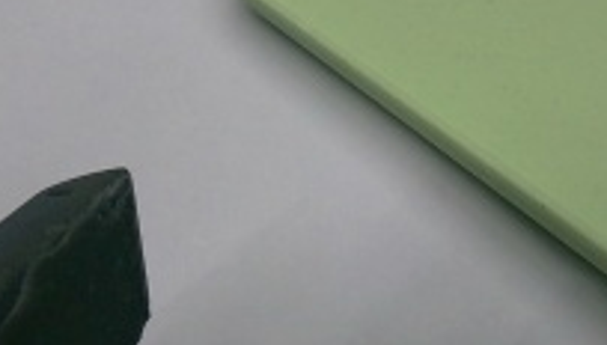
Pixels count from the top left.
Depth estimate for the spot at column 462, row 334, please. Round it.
Maybe 13 cm.
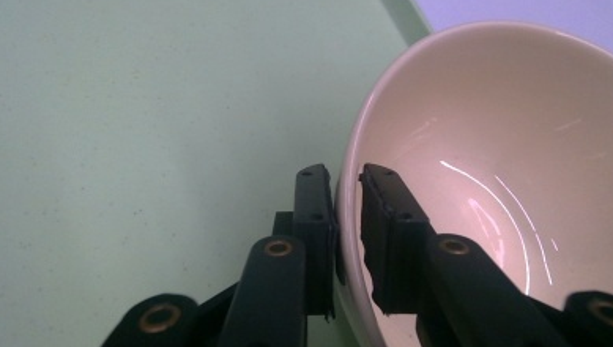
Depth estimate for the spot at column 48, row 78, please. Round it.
Maybe 13 cm.
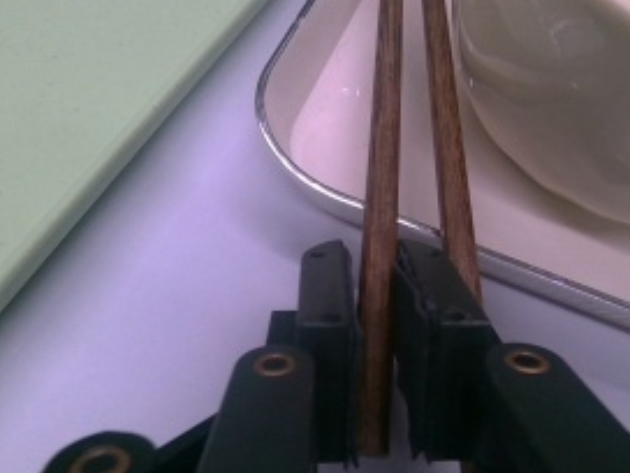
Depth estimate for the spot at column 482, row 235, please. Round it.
Maybe 13 cm.
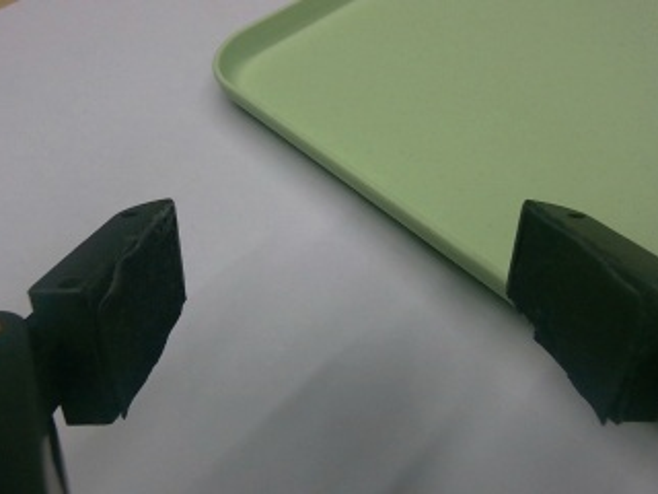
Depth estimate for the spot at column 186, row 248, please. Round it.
Maybe 16 cm.
